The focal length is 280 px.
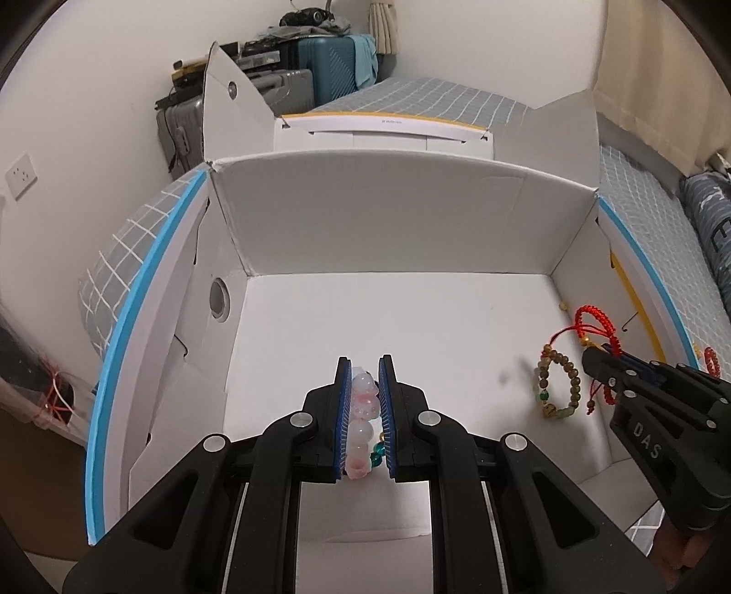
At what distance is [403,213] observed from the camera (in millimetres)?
204

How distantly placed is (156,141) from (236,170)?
73.1cm

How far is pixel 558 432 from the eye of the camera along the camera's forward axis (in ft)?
0.55

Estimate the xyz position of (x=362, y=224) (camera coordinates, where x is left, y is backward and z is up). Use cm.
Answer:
(0.0, -21.1, 5.8)

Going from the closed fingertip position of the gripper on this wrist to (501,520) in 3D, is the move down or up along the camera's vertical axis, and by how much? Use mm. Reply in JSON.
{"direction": "down", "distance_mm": 21}

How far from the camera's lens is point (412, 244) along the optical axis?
0.756 ft

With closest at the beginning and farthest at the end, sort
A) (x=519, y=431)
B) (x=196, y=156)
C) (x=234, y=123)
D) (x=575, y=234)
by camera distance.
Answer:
(x=519, y=431), (x=234, y=123), (x=575, y=234), (x=196, y=156)

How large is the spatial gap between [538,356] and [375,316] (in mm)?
149

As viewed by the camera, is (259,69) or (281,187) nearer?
(281,187)

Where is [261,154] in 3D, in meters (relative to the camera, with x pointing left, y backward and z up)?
(0.068, -0.161, 0.097)

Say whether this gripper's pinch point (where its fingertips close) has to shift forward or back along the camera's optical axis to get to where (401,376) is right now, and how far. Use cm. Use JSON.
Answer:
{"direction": "forward", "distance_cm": 6.7}

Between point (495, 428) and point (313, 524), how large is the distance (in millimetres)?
143

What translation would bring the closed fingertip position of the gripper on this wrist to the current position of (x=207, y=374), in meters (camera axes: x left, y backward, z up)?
(0.101, -0.029, -0.014)

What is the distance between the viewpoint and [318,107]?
2.282 ft

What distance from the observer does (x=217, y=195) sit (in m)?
0.17

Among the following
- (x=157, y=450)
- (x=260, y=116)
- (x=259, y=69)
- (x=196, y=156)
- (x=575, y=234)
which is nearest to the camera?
(x=157, y=450)

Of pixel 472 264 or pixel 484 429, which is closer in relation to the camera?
pixel 484 429

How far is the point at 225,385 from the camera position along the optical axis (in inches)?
7.29

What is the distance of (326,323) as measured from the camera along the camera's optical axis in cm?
22.2

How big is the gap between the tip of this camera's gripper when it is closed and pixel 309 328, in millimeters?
99

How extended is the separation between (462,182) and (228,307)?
20.0 centimetres

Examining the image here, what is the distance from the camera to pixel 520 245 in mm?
232

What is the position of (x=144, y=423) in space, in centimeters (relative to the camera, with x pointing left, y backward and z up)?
(9.8, -8.8, -5.5)

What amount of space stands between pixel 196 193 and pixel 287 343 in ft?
0.42

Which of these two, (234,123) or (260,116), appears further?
(260,116)

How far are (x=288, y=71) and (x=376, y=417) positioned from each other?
89.8cm

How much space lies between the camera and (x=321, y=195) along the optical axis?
18.8cm
